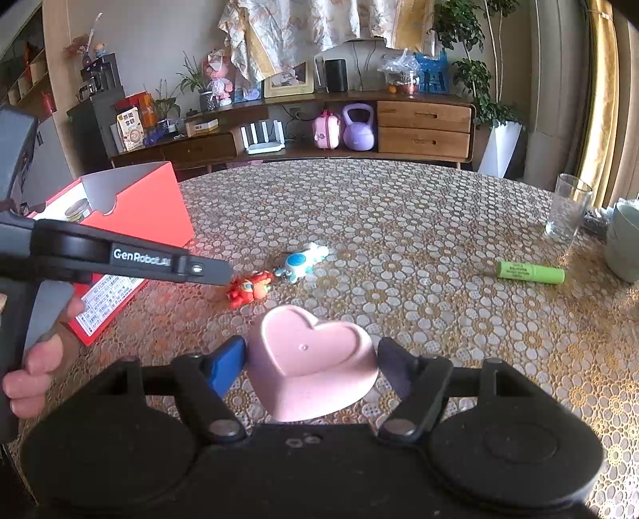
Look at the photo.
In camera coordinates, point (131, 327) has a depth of 25.7 cm.
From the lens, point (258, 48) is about 140.4 cm away.
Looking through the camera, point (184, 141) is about 168.1 cm away.
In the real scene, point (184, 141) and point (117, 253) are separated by 194.0 cm, point to point.
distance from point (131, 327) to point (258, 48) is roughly 182.5 cm
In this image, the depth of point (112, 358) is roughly 22.7 cm.
